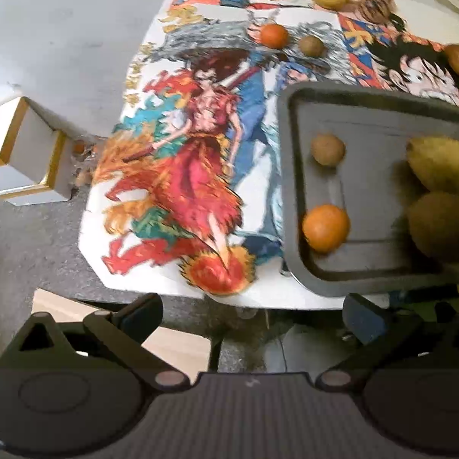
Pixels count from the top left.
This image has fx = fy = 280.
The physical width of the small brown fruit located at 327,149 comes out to 3.0 cm.
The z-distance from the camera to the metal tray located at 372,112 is 25.8 cm.
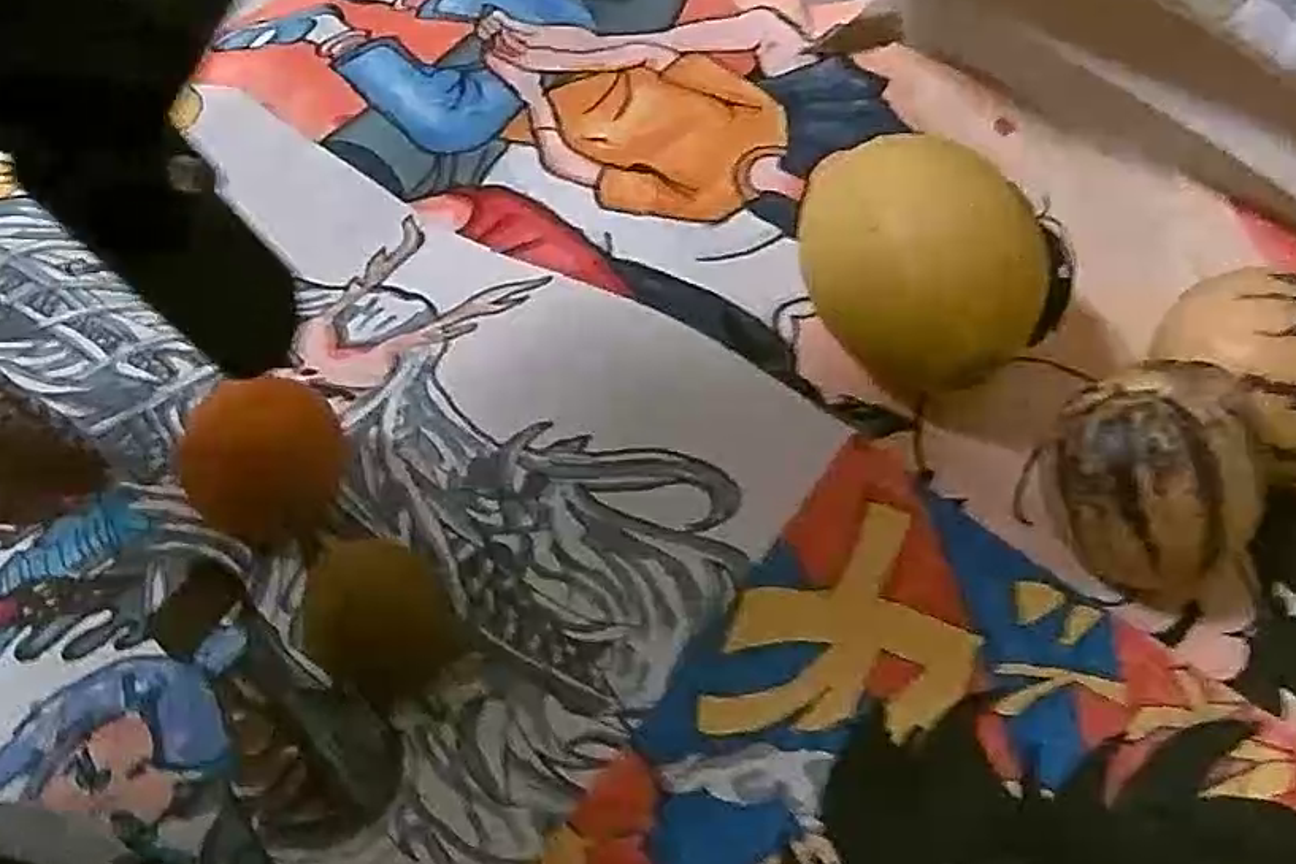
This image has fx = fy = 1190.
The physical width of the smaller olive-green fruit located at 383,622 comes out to 3.2 cm.
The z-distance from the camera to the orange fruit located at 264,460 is 22.1 cm.
